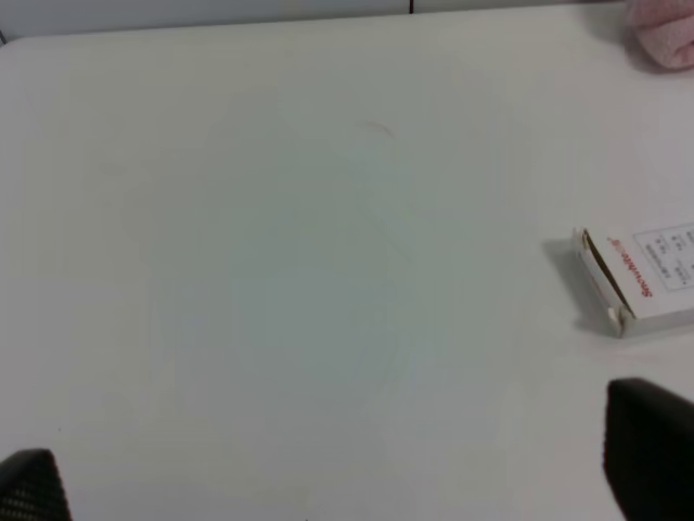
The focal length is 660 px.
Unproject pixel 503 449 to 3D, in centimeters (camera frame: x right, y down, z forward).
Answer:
(8.6, 10.6, 37.8)

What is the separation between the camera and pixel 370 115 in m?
0.570

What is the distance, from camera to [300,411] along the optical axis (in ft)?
1.302

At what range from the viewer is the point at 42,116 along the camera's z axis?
1.923 feet

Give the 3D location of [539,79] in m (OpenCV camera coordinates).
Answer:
(0.165, -0.164, 0.588)

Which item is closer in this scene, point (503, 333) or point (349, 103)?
point (503, 333)

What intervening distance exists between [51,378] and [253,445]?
0.139 metres

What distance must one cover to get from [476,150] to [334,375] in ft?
0.760

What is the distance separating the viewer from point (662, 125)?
1.775 feet

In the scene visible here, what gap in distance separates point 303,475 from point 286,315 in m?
0.111

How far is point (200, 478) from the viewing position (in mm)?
373

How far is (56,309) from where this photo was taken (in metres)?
0.451

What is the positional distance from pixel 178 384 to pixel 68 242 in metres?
0.157

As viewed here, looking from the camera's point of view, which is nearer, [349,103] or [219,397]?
[219,397]

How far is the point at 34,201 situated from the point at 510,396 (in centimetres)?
38.6

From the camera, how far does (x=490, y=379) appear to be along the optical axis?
0.406 meters

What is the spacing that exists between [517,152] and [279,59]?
9.86 inches

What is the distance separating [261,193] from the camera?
0.516 metres

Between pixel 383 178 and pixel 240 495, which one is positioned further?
pixel 383 178

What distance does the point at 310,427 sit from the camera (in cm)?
39.0

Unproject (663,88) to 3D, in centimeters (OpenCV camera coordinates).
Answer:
(26.6, -15.1, 57.1)
